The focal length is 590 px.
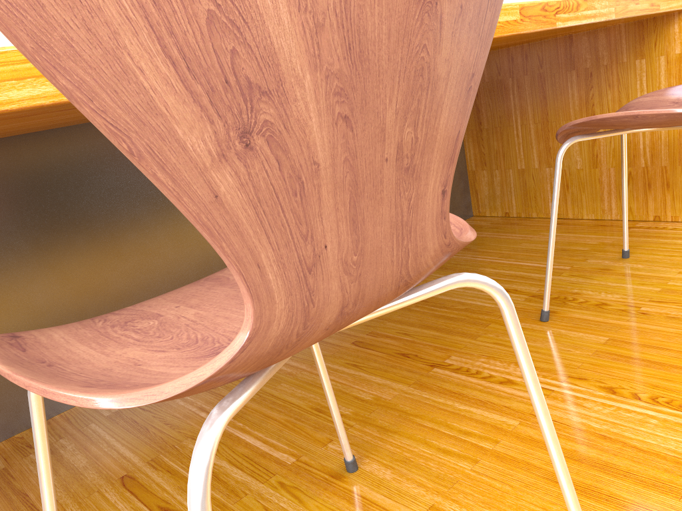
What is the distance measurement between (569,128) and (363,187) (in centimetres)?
86

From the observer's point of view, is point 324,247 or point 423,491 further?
point 423,491

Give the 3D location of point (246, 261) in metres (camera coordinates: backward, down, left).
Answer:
(-0.31, 0.00, 0.05)

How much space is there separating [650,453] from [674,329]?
0.38 m

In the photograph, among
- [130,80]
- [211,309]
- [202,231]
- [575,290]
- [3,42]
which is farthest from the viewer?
[3,42]

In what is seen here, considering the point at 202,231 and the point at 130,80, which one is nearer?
the point at 130,80

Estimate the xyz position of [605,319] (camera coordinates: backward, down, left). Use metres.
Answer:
(-1.16, 0.13, -0.52)

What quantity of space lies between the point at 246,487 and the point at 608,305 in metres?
0.81

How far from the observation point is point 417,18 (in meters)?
0.35

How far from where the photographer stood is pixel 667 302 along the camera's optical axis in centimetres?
119

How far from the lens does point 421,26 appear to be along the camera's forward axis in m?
0.36

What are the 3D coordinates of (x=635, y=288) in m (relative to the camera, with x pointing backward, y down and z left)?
(-1.28, 0.07, -0.64)

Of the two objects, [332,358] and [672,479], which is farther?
[332,358]

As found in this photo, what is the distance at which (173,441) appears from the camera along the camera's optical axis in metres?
1.03

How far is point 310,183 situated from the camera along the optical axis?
329mm

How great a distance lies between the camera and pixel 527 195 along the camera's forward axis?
196 cm

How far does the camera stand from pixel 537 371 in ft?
3.36

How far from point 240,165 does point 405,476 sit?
65 centimetres

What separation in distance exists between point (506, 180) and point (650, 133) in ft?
1.58

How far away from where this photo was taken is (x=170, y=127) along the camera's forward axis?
267 millimetres

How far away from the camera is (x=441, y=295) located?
146 cm

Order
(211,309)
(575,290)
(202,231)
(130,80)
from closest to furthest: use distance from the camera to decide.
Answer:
(130,80) → (202,231) → (211,309) → (575,290)

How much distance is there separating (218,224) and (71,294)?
104 centimetres
